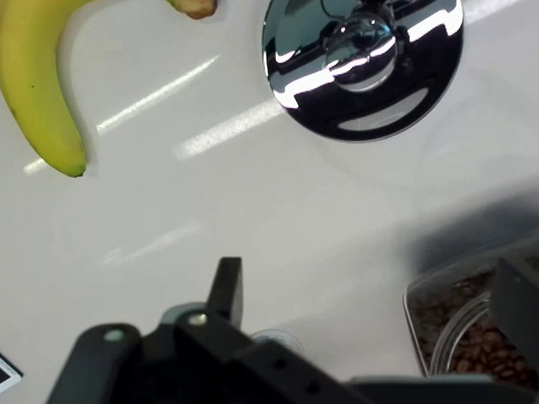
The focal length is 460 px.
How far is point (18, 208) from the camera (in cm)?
42.6
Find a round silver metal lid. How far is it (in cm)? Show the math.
Position in the image: (363, 55)
Edge pixels: (265, 70), (455, 70)
Apparent span = 455 - 265 = 190 px
Real span: about 12.9 cm
Depth = focal length * real span / apparent span = 460 * 12.9 / 190 = 31.2 cm
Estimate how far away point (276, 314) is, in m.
0.45
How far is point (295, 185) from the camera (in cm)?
37.2
